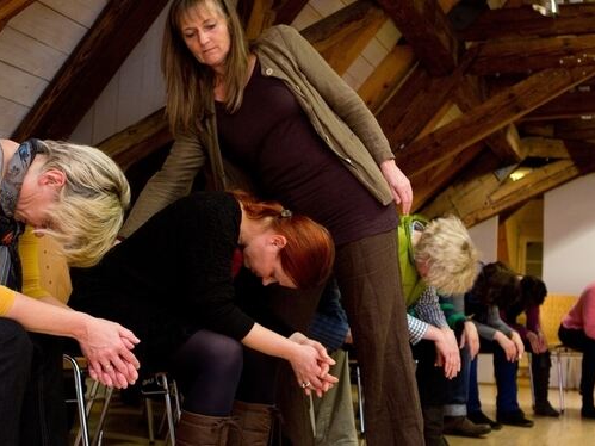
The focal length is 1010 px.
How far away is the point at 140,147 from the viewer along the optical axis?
14.1 ft

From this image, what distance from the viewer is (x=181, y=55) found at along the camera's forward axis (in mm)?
2274

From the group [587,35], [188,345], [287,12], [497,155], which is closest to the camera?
[188,345]

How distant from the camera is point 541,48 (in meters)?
6.02

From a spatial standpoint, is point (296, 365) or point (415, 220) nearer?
point (296, 365)

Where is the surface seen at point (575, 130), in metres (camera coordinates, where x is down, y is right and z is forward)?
(-0.80, 2.40, 8.71)

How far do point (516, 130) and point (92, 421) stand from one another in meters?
5.40

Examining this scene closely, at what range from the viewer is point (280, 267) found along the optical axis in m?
2.08

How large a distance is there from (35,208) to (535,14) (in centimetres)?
489

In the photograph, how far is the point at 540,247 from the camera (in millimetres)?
12651

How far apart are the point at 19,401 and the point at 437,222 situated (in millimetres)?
1734

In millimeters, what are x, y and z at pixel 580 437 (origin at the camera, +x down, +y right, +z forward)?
(978, 1291, 4595)

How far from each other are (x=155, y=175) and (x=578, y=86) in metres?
5.72

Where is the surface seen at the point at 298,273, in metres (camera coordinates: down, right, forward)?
(0.10, 0.00, 2.08)

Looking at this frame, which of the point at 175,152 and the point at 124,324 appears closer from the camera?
the point at 124,324

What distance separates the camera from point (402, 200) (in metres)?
2.32

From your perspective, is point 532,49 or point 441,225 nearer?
point 441,225

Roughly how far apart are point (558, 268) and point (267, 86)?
7144 mm

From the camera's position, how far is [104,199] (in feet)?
5.46

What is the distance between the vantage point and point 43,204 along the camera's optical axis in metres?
1.64

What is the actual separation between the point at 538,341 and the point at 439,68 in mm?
1741

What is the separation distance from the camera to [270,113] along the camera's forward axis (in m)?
2.21

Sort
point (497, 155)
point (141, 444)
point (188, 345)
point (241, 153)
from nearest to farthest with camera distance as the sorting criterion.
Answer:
point (188, 345)
point (241, 153)
point (141, 444)
point (497, 155)
